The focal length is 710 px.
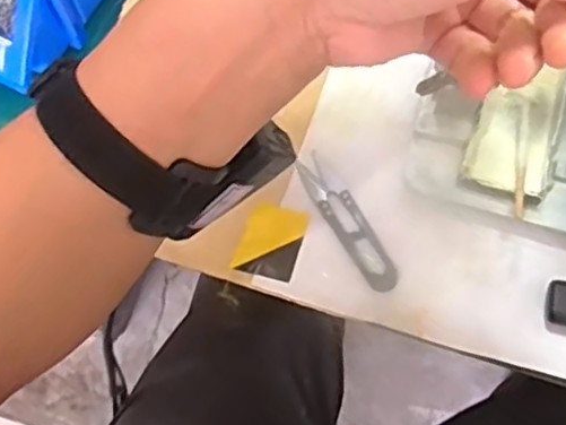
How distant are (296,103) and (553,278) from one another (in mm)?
201

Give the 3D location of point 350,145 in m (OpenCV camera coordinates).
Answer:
(0.047, -0.045, 0.473)

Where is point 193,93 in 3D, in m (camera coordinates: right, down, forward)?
(-0.030, -0.042, 0.253)

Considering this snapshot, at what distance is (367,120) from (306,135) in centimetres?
4.3

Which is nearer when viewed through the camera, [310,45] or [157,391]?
[310,45]

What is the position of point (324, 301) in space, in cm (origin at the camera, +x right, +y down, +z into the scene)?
(2.7, 5.4, 43.7)

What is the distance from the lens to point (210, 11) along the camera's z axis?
23.8 centimetres

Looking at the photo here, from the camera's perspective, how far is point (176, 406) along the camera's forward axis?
61.2 centimetres

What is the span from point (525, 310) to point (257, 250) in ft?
0.554

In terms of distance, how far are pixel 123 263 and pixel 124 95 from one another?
78 millimetres

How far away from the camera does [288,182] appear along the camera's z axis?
0.461 meters

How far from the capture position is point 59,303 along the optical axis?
0.978 feet

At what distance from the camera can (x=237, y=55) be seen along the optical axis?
0.246 m

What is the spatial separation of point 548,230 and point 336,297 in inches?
5.54

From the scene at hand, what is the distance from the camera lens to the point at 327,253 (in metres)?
0.446

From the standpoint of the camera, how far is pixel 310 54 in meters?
0.249

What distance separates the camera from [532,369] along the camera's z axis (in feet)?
1.336

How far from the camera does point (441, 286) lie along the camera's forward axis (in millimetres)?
432

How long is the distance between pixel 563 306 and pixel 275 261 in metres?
0.177
